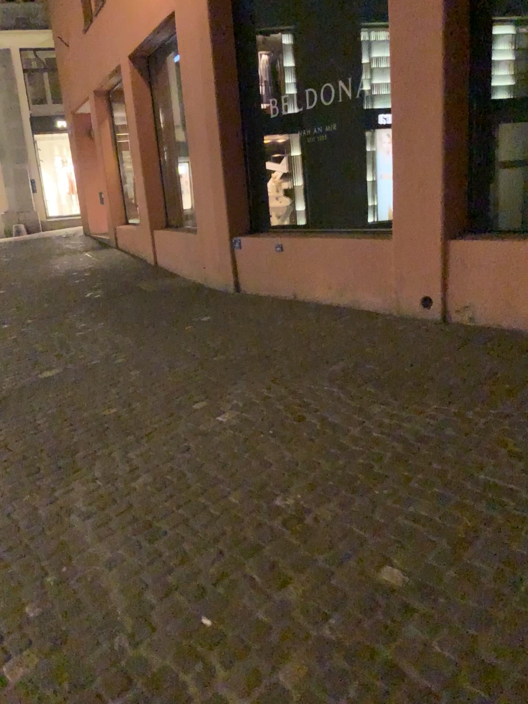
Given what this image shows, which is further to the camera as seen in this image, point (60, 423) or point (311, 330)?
point (311, 330)

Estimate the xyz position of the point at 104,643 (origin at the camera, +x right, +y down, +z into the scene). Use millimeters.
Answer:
(-487, 920, 1805)

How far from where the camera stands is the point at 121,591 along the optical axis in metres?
2.03

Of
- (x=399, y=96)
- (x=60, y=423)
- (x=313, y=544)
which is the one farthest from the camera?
(x=399, y=96)

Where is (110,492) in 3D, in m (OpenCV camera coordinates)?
(-0.70, 0.68, 2.70)

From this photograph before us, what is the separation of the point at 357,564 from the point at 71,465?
1682 millimetres

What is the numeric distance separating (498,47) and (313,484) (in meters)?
3.51

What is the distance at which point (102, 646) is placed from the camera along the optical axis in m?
1.80

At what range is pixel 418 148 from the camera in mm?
4582

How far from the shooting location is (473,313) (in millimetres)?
4488

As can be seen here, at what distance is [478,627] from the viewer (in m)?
1.65

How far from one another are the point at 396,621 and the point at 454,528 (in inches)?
20.1

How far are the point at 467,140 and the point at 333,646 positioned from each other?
3.96 metres

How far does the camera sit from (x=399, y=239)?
16.1 ft

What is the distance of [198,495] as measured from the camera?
2.56 m

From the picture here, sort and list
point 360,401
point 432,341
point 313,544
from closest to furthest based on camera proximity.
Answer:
1. point 313,544
2. point 360,401
3. point 432,341

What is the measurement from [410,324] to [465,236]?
2.59 ft

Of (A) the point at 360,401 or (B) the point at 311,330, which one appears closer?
(A) the point at 360,401

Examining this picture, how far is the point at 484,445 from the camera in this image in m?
2.63

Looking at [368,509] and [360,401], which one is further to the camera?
[360,401]

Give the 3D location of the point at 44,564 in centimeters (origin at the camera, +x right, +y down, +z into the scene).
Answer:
(-84, 84, 224)

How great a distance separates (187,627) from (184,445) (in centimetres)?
130

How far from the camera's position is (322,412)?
3211 mm
